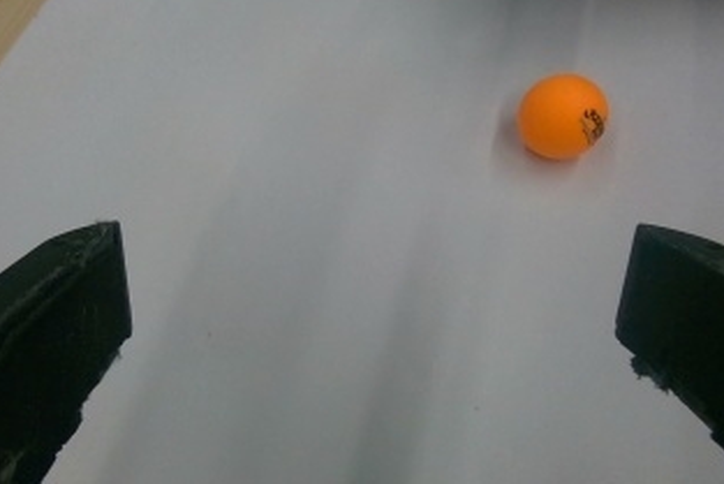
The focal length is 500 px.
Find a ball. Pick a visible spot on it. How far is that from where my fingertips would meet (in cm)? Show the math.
Where the fingertips would meet: pixel (371, 239), depth ~ 11.4 cm
Ball: pixel (563, 114), depth ~ 22.7 cm
Forward = object depth - fingertip depth = 22.7 - 11.4 = 11.3 cm
Right of the fingertips ~ 9.7 cm
Down from the fingertips ~ -4.9 cm
Straight-line distance = sqrt(forward**2 + right**2 + down**2) = sqrt(11.3**2 + 9.7**2 + (-4.9)**2) = 15.7 cm
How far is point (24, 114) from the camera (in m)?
0.344
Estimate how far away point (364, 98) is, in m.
0.297
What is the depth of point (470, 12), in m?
0.312
